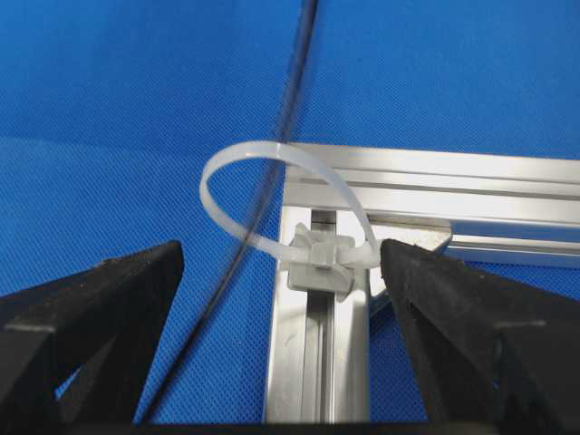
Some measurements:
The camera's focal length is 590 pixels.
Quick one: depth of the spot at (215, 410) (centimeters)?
roughly 18.4 cm
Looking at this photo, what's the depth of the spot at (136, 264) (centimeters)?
roughly 12.3 cm
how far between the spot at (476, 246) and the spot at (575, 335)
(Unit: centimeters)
roughly 11.5 cm
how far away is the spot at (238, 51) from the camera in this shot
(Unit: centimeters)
roughly 26.3 cm
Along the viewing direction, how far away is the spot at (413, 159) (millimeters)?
roughly 192 mm
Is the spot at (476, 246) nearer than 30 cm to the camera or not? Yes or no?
yes
